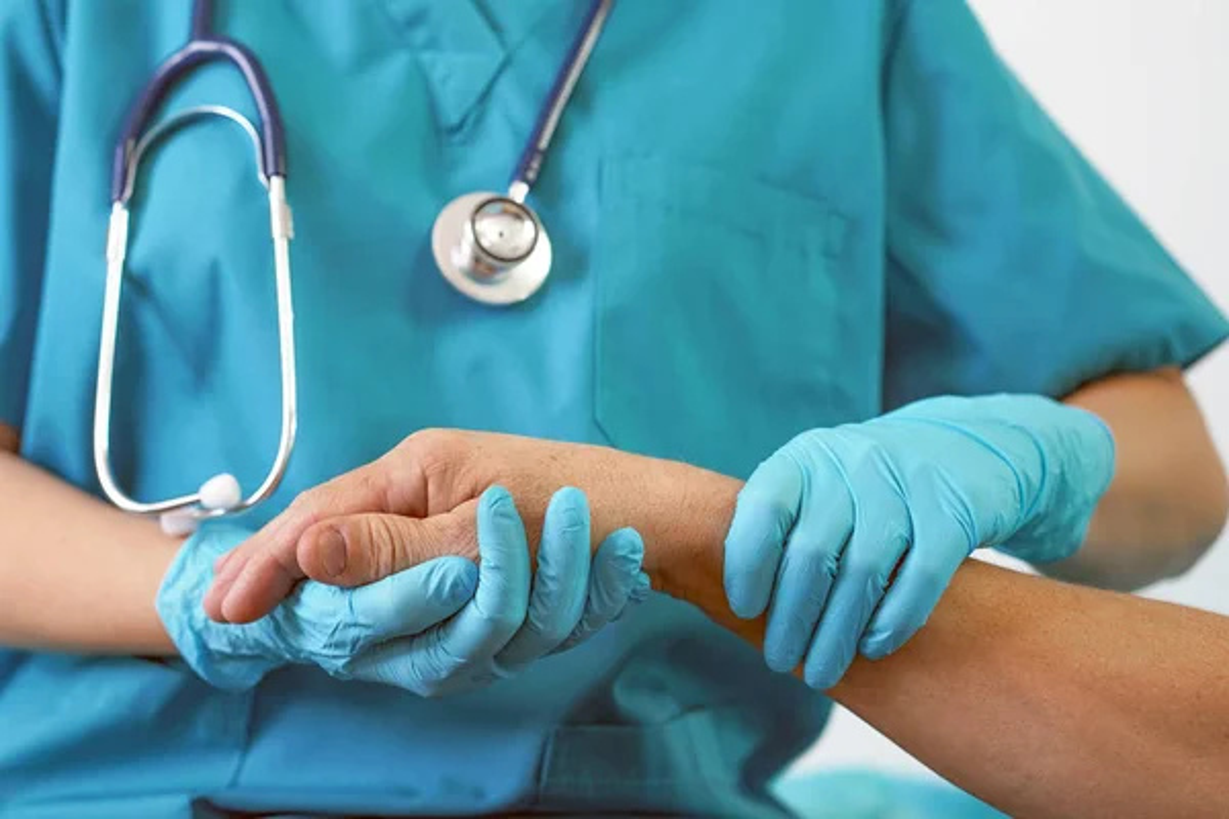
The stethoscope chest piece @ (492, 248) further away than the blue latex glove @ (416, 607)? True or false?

True

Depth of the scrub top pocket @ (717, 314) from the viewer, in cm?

80.7 cm

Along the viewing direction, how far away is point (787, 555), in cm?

65.7 cm

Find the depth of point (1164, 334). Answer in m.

0.884 m

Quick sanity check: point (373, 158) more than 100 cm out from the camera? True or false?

False

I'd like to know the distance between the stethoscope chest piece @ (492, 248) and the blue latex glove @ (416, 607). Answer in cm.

17.6 cm

